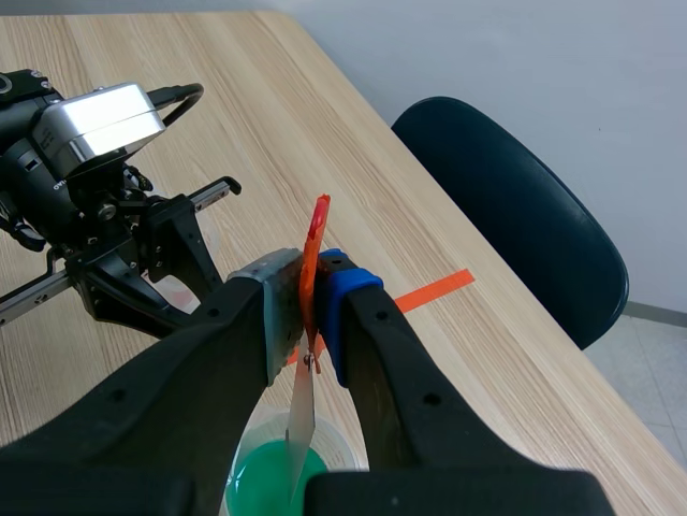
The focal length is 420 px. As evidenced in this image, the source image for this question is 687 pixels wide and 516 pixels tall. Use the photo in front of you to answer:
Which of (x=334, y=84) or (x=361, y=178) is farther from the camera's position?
(x=334, y=84)

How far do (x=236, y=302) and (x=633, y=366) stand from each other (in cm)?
170.9

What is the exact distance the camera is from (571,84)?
2.906 ft

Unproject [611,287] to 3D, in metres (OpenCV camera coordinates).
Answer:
(0.317, 0.038, 0.504)

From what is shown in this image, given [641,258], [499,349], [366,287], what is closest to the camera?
[366,287]

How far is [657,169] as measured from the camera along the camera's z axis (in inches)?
40.88

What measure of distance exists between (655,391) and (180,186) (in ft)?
5.24

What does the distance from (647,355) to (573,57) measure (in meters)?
1.15

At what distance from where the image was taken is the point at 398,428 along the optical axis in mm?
63

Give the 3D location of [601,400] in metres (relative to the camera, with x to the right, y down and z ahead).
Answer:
(0.286, 0.163, 0.471)

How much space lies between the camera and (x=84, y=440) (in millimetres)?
54

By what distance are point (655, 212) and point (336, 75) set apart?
98.4 cm

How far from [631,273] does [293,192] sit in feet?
4.26

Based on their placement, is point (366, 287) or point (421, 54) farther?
point (421, 54)

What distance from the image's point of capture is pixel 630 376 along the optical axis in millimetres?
1397

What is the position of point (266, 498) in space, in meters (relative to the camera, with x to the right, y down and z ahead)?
(-0.065, 0.189, 0.325)

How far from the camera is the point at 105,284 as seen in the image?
229mm

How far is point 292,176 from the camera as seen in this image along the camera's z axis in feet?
1.85

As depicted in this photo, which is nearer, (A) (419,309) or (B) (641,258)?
(A) (419,309)

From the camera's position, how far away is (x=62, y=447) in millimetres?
53

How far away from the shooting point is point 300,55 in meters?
0.74

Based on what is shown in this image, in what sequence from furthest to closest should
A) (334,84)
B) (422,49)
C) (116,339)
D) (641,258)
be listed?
(641,258) → (422,49) → (334,84) → (116,339)

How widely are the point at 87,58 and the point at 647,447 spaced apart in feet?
2.88
